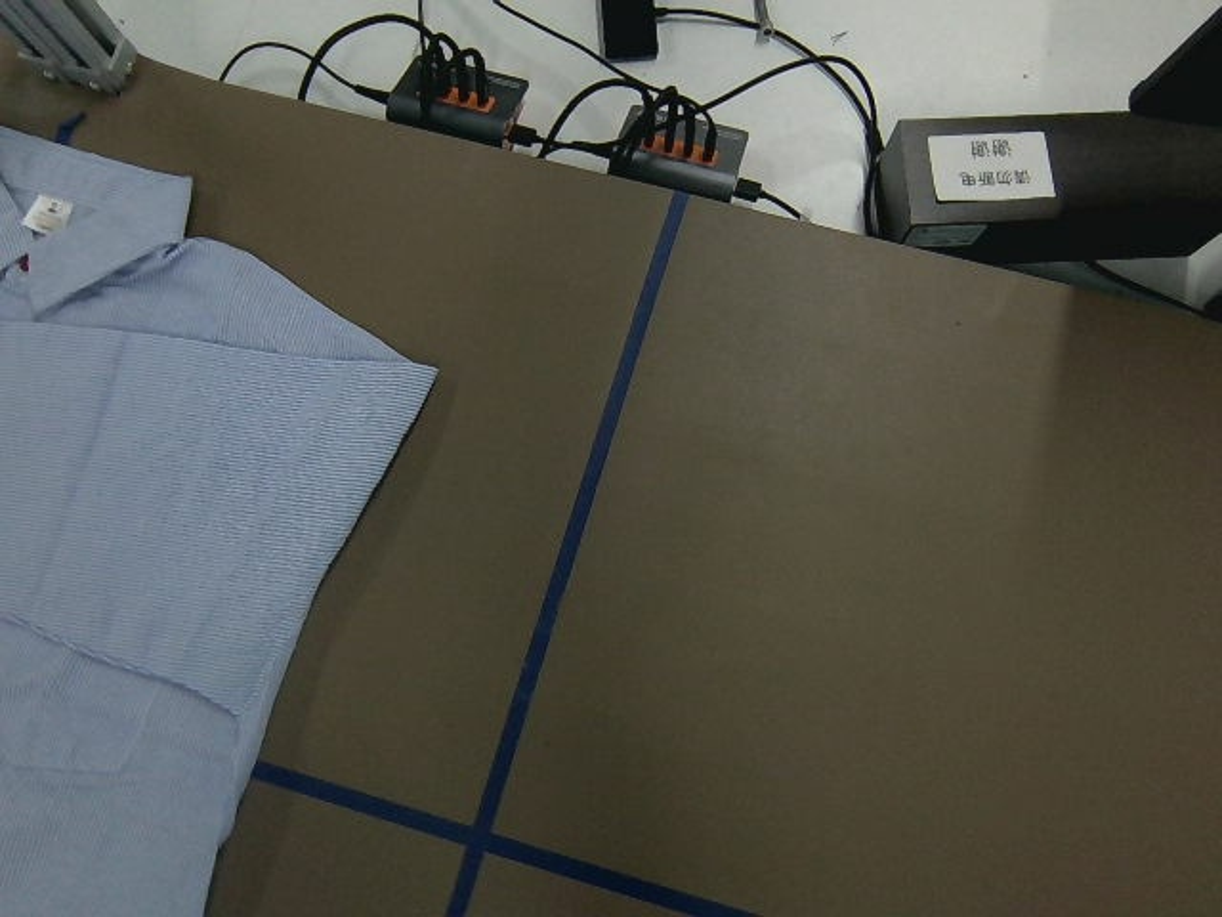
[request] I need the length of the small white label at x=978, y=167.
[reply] 7.9 cm
